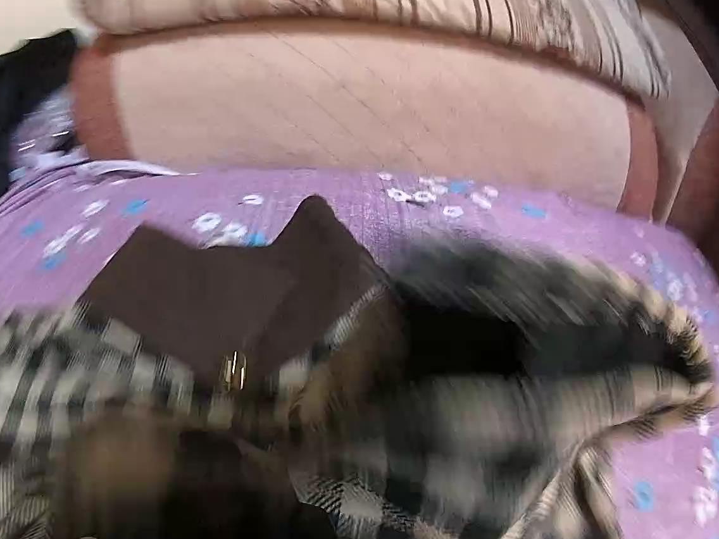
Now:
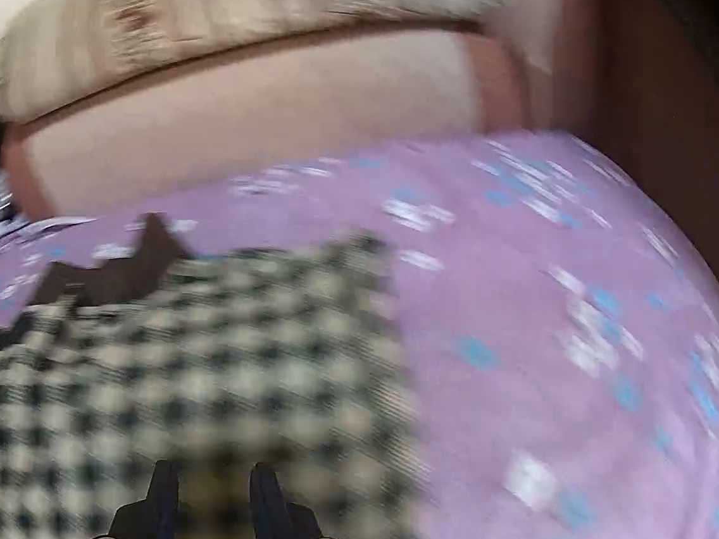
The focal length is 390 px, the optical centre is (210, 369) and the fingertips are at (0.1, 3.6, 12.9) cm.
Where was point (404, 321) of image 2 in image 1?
[602, 445]
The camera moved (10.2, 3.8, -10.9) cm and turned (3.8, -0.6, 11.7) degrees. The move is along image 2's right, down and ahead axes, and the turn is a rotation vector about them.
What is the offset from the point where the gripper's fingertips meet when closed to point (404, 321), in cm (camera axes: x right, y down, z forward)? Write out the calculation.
Same point in image 1: (602, 445)
Lens distortion: too large to triangulate
Estimated depth ≈ 25.1 cm
Right of the camera ≈ 13.8 cm
Down from the camera ≈ -3.4 cm
Offset = (right, down, depth) − fingertips = (13.8, -3.4, 25.1) − (0.1, 3.6, 12.9) = (13.7, -7.0, 12.2) cm
Between the fingers? no
